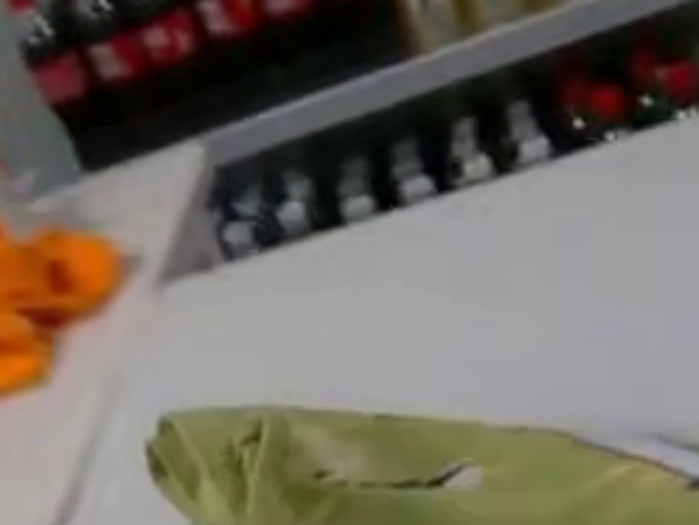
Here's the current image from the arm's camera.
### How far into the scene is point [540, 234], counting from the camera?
51.4 centimeters

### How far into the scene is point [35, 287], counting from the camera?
63.8 centimeters

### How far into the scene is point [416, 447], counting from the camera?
35.7 centimeters

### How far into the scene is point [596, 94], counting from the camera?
111.4 centimeters

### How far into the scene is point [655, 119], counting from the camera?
110.4 centimeters

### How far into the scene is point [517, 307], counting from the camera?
46.3 centimeters

